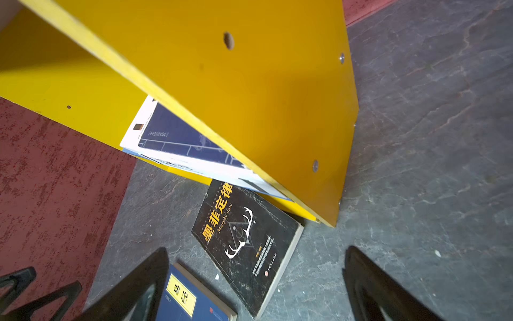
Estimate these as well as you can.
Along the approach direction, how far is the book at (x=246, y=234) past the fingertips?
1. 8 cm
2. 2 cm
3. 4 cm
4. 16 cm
4. 16 cm
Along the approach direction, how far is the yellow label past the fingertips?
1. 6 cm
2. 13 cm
2. 13 cm
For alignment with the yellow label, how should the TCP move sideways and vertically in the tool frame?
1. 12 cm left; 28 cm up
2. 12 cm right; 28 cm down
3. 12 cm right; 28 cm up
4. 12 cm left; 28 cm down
4. 12 cm left; 28 cm down
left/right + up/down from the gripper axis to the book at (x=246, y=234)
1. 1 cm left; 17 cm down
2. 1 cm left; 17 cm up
1. 1 cm left; 17 cm down
